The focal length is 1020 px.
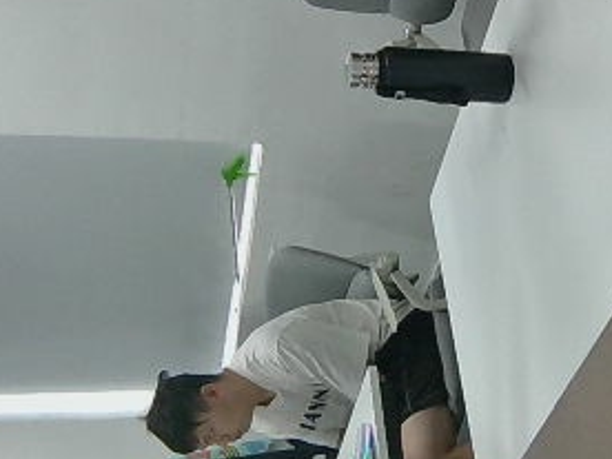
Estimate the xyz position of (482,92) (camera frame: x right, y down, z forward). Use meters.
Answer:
(0.240, -0.188, 1.377)

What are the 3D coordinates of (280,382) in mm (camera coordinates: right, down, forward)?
(-63, 403, 2785)

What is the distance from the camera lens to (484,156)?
58.67 inches

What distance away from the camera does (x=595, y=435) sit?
2.848 feet

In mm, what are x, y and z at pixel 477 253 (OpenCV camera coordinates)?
(256, 37, 1519)

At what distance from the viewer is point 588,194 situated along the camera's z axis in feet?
3.69

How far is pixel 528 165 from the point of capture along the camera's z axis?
1314 millimetres

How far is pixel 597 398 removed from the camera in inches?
33.98

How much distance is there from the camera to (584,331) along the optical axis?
3.722 ft

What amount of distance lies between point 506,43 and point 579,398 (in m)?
0.66

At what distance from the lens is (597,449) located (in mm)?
863

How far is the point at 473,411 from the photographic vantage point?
5.010 feet

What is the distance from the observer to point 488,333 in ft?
4.81
